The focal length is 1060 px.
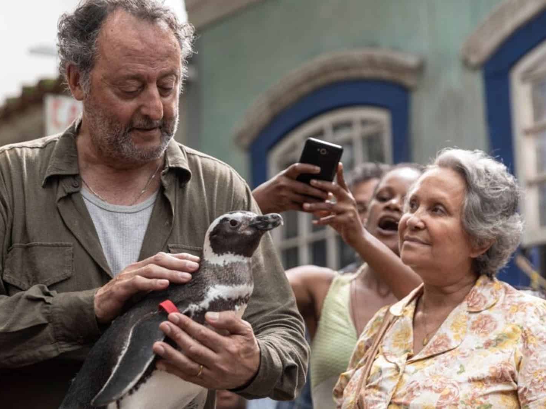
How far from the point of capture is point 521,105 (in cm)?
730

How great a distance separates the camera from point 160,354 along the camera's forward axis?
8.29ft

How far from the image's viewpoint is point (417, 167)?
4.69m

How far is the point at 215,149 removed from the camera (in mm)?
10023

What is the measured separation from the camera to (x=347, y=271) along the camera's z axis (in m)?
4.82

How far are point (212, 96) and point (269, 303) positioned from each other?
7352 mm

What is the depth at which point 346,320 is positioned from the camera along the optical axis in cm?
424

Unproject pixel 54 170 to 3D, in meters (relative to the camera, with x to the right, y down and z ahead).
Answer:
(-0.62, -0.10, 3.03)

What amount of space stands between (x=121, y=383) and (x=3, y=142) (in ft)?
29.8

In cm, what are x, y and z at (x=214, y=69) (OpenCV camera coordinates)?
(-57, -130, 1022)

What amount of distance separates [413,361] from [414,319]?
0.26 m

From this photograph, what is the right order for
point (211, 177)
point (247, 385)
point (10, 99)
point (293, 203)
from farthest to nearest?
1. point (10, 99)
2. point (293, 203)
3. point (211, 177)
4. point (247, 385)

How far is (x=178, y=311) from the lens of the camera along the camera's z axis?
260 cm

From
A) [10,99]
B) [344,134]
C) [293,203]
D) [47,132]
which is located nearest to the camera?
[293,203]

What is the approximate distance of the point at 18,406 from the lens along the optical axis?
9.31ft

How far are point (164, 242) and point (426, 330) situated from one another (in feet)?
3.26

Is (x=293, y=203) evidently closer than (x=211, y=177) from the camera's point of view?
No

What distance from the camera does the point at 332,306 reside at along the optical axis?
4315mm

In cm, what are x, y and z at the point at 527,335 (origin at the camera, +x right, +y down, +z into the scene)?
(77, 40, 318)

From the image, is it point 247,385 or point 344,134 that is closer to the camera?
point 247,385

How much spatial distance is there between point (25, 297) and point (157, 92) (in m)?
0.67

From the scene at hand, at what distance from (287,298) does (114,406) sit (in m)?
0.68
